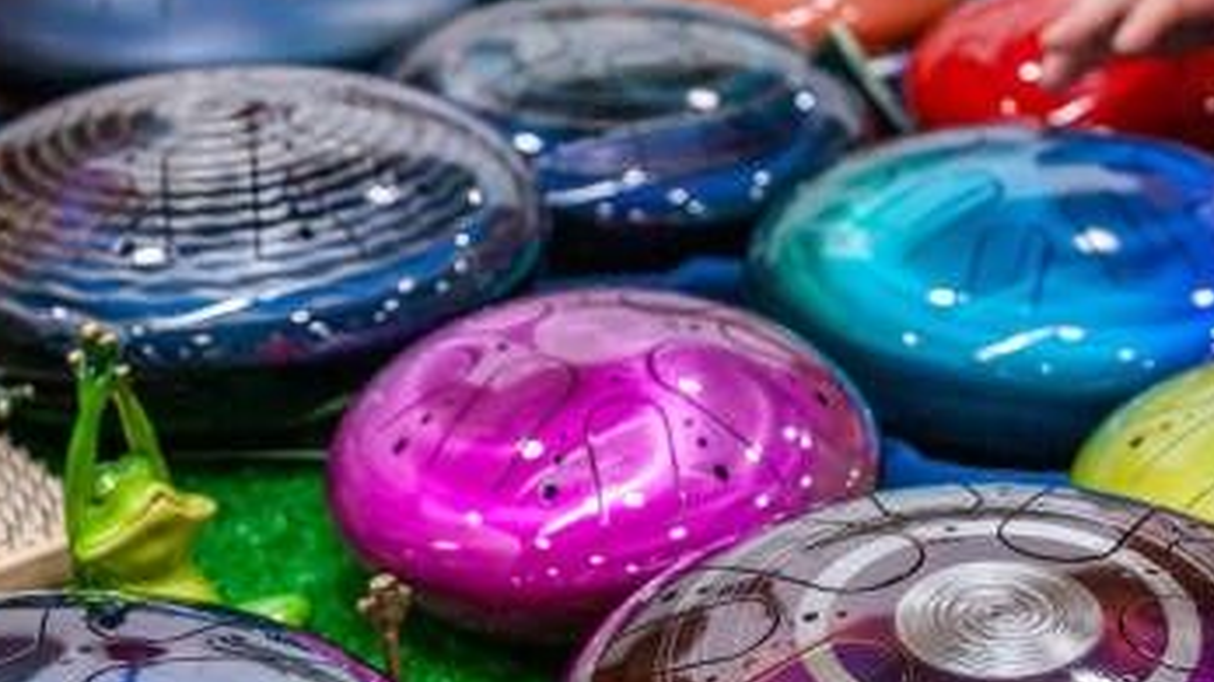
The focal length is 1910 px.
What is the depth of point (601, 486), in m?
0.979
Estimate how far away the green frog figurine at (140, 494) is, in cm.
91.8
